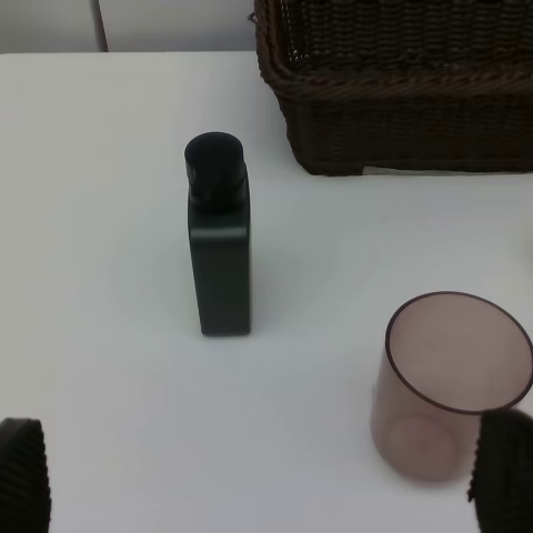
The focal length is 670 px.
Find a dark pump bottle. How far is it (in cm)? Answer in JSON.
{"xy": [218, 204], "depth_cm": 35.1}
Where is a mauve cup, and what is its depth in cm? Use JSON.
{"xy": [460, 355], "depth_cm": 35.0}
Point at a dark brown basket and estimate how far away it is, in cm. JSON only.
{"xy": [474, 86], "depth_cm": 44.1}
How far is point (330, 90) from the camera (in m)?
0.448
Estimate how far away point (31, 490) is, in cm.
11.4
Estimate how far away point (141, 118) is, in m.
0.584
